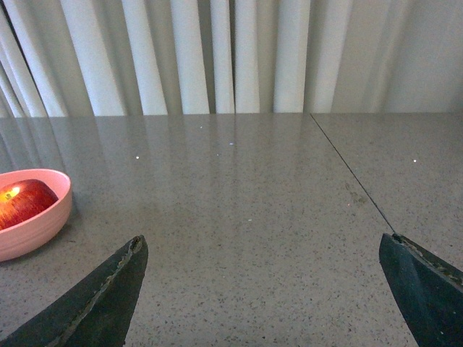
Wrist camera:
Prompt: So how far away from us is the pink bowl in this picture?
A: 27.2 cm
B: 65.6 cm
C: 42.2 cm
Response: A

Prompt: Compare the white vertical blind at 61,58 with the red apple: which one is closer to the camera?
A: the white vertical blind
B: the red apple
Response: B

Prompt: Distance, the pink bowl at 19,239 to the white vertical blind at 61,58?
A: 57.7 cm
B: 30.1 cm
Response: A

